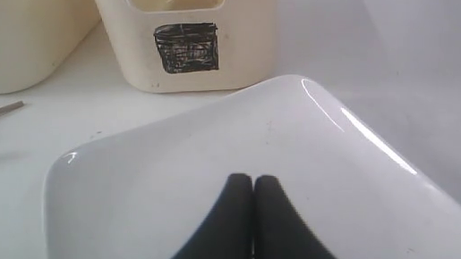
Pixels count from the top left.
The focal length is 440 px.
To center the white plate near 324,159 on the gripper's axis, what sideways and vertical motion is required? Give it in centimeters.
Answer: 6.0cm to the right, 10.1cm down
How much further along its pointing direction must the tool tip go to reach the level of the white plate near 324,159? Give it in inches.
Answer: 7.8in
